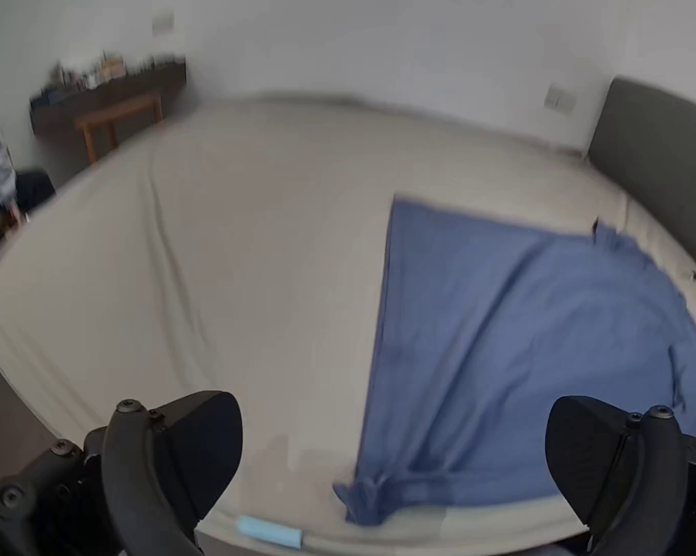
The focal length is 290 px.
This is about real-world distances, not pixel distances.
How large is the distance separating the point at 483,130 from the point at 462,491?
1.39 m

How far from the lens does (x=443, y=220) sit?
49.8 centimetres

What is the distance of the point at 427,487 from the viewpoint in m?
0.20

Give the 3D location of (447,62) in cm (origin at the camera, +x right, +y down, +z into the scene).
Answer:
(41.7, -98.3, 101.9)

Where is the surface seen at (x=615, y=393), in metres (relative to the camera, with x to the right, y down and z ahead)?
(0.321, 0.157, 0.236)

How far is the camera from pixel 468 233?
1.554 ft

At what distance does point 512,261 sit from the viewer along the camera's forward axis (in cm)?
42.3

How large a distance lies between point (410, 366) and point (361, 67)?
134.9 centimetres

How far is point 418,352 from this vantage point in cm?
30.4

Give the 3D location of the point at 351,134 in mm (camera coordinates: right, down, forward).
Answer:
(1, -450, 842)

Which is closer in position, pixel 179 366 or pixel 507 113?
pixel 179 366

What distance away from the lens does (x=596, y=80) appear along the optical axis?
834 mm

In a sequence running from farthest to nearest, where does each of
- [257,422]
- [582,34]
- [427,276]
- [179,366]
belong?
[582,34]
[427,276]
[179,366]
[257,422]

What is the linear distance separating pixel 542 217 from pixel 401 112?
0.91 m

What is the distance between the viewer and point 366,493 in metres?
0.20

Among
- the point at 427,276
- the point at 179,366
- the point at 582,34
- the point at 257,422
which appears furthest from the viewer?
the point at 582,34

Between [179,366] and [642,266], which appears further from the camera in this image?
[642,266]

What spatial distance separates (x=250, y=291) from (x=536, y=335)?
1.211ft

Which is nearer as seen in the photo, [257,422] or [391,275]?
[257,422]

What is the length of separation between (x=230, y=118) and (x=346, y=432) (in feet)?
3.68

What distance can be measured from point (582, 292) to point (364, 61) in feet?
4.27

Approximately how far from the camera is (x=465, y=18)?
2.807 ft

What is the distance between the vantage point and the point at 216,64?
118.0cm
